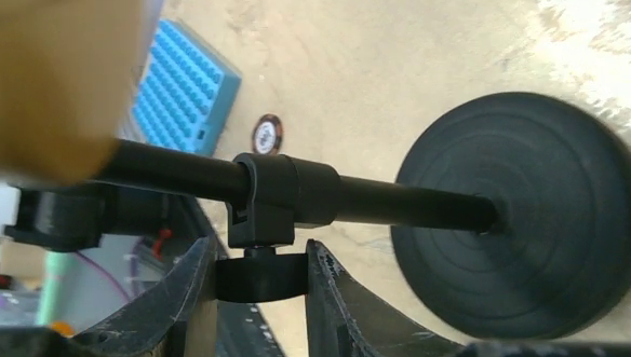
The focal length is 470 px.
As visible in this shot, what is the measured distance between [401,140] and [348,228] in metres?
0.066

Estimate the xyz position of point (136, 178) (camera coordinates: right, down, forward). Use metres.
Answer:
(-0.045, 0.000, 0.115)

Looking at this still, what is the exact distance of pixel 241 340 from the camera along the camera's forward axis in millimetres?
375

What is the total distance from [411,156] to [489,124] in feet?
0.151

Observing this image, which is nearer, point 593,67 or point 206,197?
point 206,197

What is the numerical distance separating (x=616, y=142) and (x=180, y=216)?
377mm

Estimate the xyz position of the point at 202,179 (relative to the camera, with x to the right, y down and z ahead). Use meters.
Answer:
(-0.031, 0.000, 0.125)

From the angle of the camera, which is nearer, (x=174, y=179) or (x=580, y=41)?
(x=174, y=179)

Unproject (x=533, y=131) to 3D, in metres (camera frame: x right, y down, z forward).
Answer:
(0.092, -0.020, 0.210)

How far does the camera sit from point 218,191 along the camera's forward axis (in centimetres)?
12.9

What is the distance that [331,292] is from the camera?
9.7 cm

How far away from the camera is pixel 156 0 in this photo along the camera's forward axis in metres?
0.641

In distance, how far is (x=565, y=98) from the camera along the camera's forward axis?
218mm

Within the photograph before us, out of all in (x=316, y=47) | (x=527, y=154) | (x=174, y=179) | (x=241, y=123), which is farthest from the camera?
(x=241, y=123)

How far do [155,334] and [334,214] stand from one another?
8.2cm

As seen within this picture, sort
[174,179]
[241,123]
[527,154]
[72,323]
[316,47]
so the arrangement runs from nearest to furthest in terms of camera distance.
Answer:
1. [174,179]
2. [527,154]
3. [316,47]
4. [241,123]
5. [72,323]

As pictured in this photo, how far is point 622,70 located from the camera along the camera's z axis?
0.203m

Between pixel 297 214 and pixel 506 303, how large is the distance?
0.121 meters

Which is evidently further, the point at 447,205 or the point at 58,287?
the point at 58,287

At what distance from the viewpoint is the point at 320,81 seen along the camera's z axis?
34.6cm

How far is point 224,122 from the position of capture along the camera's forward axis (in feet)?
1.453

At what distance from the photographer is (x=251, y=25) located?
429 mm

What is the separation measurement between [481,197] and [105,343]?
18.2 cm
